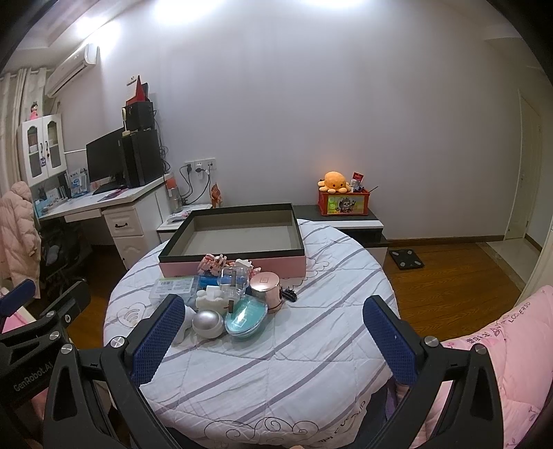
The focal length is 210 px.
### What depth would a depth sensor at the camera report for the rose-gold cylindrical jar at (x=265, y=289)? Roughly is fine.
~30 centimeters

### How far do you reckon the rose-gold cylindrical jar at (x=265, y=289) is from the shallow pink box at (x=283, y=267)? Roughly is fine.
~9 centimeters

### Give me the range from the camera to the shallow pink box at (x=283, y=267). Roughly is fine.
~38 centimeters

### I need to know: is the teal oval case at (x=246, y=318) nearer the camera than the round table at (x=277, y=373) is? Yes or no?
no

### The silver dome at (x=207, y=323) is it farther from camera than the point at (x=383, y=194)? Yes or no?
no

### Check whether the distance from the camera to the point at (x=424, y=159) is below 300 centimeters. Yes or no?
yes

